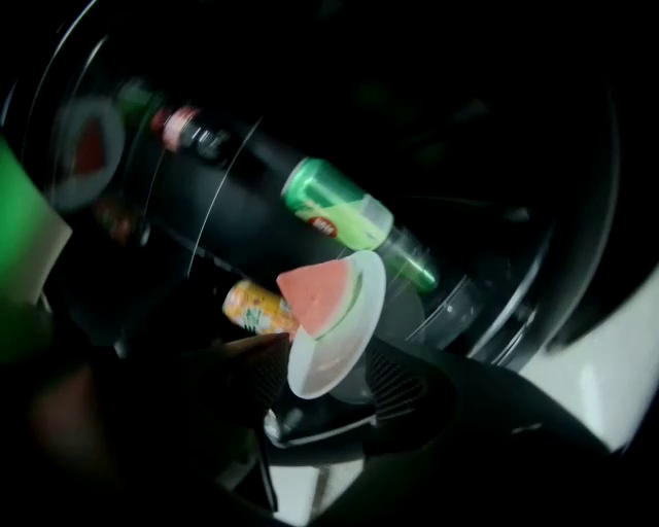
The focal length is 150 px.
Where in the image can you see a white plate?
(332,344)

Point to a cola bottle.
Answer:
(196, 133)

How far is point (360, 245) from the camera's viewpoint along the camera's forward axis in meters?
0.15

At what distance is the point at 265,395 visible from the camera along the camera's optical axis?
6.2 cm

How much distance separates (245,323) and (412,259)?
0.23m

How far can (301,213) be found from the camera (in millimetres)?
146

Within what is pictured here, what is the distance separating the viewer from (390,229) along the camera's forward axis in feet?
0.50

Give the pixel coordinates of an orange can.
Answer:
(249, 308)

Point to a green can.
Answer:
(340,215)

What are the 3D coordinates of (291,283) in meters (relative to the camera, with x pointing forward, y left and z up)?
(0.136, 0.033, -0.019)

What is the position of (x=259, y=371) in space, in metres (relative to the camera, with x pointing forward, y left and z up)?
(0.060, 0.032, -0.050)

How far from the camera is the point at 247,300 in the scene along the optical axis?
189 millimetres

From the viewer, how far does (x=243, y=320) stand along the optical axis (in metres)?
0.18

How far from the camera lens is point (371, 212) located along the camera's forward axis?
13.7 centimetres

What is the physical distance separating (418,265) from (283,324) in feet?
0.62

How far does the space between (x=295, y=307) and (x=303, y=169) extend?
0.12 meters

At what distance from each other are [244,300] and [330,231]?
0.467ft

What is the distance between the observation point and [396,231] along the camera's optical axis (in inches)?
6.19
